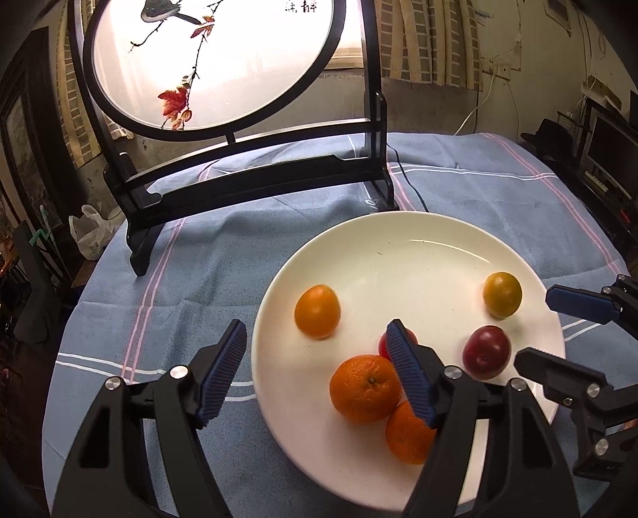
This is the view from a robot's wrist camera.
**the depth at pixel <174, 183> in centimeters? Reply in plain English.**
42 cm.

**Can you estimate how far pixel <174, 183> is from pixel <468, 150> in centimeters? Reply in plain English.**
Estimated: 61 cm.

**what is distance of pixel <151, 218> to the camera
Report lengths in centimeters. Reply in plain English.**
Looks like 30 cm.

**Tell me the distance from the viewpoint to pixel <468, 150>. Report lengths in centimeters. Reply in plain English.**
40 cm or so.

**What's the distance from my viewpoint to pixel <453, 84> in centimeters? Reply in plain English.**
Approximately 57 cm.

